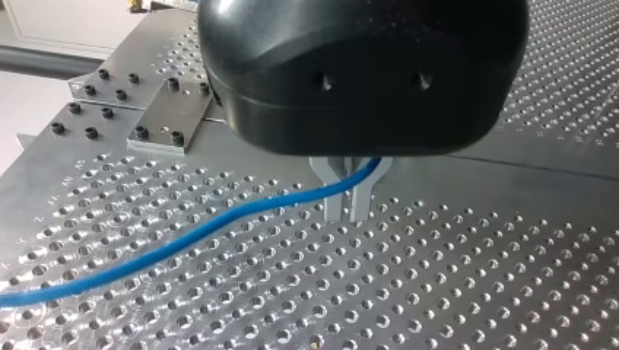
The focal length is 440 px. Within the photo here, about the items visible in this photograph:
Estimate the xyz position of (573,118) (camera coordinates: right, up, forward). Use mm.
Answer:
(274, 74, 471)

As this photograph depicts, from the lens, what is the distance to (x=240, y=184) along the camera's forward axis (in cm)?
35.4

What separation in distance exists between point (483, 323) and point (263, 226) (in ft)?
0.534

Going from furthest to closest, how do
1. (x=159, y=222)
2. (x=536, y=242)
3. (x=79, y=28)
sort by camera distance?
(x=79, y=28) → (x=536, y=242) → (x=159, y=222)

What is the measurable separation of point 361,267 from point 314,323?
54 mm

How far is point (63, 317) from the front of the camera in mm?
263

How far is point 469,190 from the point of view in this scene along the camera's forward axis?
37.6cm

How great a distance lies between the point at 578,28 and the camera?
25.47 inches

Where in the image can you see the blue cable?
(219, 222)

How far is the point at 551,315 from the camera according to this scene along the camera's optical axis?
0.296m

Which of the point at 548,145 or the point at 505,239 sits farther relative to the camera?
the point at 548,145

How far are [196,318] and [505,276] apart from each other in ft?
0.704

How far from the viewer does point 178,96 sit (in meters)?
0.424

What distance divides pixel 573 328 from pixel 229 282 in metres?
0.226

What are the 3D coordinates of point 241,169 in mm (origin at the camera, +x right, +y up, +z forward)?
(-60, 16, 367)

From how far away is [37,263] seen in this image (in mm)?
286

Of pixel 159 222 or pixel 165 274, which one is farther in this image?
pixel 159 222

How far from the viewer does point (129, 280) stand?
0.933 ft
